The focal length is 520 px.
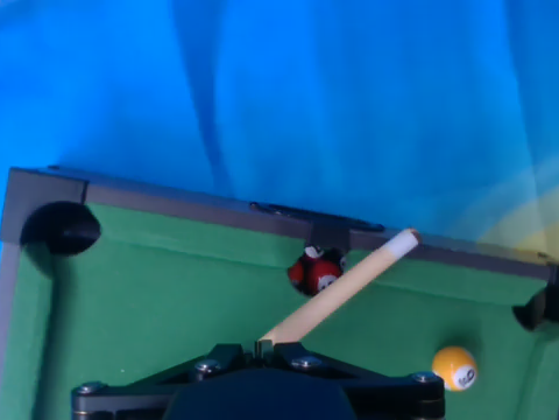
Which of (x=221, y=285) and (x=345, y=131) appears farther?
(x=345, y=131)

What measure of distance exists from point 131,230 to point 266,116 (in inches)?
4.91

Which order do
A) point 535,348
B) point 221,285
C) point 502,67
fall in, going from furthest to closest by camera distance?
point 502,67 → point 535,348 → point 221,285

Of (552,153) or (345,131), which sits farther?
(552,153)

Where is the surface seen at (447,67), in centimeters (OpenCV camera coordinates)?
(11.6, -9.8, 36.6)

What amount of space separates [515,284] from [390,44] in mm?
173

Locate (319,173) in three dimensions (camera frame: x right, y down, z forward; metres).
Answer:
(0.028, -0.025, 0.363)

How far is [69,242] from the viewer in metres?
0.310

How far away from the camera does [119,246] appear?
297 millimetres

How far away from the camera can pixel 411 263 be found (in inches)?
12.01

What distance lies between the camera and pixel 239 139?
1.156 ft

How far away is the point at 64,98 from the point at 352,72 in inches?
7.45

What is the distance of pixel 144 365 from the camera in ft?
1.010

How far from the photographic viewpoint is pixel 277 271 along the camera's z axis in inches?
12.27

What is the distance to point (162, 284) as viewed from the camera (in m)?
0.303

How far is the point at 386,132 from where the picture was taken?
36.6cm

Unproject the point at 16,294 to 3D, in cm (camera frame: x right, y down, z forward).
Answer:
(-13.9, 4.5, 27.6)

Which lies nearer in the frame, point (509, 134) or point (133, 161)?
point (133, 161)

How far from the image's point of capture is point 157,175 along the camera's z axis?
34.8 cm

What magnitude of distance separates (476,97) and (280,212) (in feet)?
0.554

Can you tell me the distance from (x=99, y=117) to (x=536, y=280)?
28.8 cm

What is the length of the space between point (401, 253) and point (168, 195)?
135 mm

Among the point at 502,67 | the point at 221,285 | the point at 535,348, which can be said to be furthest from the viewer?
the point at 502,67
